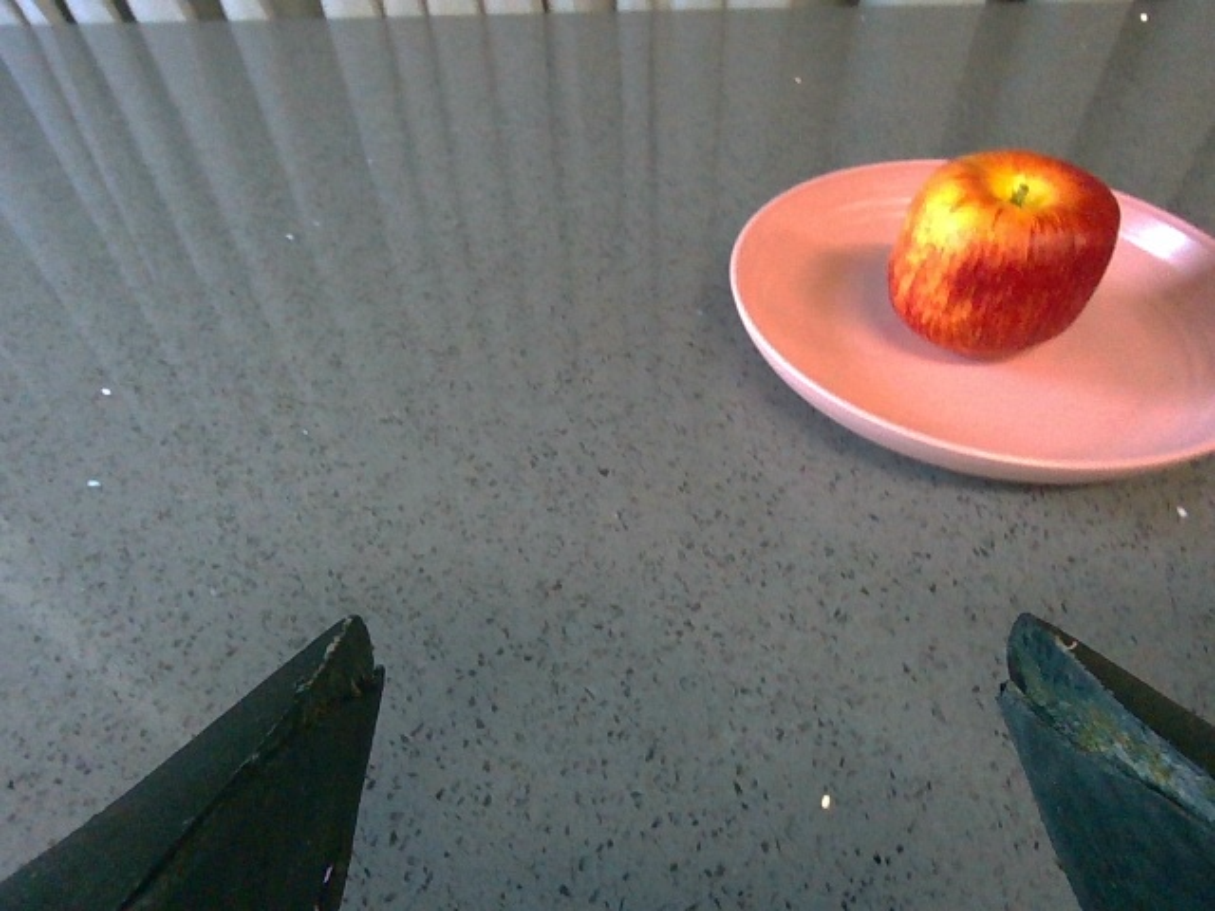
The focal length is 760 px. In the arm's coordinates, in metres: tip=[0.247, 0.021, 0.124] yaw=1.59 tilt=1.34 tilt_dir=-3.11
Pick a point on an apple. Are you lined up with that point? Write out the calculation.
Apple: pixel (1001, 249)
Going straight down, the gripper lands at: (660, 887)
Offset right in the picture: about 0.117 m
Offset up in the picture: about 0.169 m
Picture right, in the arm's axes = (cos(yaw), sin(yaw)) = (cos(1.59), sin(1.59)) = (-0.019, 1.000)
Picture up, in the arm's axes = (-sin(yaw), cos(yaw)) = (-1.000, -0.019)
Move = offset right * picture right + offset up * picture up = 0.117 * (-0.019, 1.000) + 0.169 * (-1.000, -0.019) = (-0.171, 0.114) m
Goal = tip + move = (0.247, 0.021) + (-0.171, 0.114) = (0.076, 0.135) m
Length of the move = sqrt((-0.171)^2 + 0.114^2) = 0.206 m
Lined up (within 0.02 m)? 0.206 >= 0.02, so no
